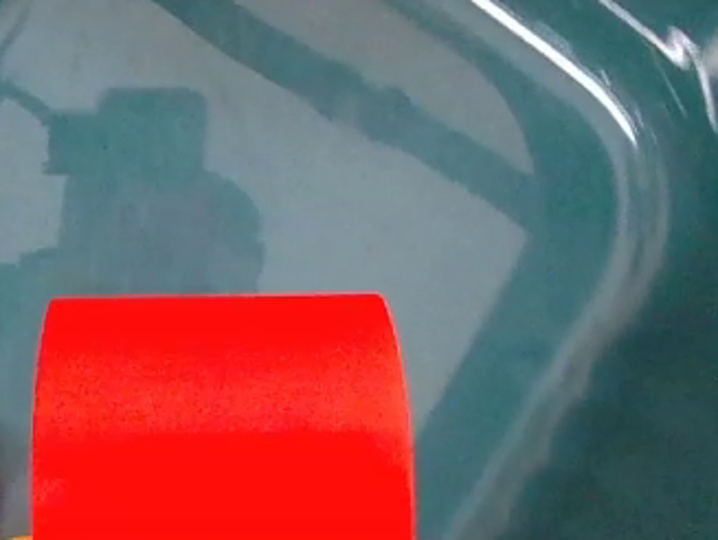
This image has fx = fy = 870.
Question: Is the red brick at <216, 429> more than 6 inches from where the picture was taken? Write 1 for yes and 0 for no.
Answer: 0

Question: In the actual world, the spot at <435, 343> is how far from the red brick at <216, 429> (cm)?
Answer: That's roughly 11.3 centimeters.

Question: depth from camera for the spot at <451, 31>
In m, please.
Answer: 0.167 meters, roughly.

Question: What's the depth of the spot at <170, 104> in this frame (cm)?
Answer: Around 15.6 centimeters.

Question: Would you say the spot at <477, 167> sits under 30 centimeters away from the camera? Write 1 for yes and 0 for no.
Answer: 1

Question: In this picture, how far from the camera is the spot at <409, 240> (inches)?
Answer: It's about 6.8 inches away.

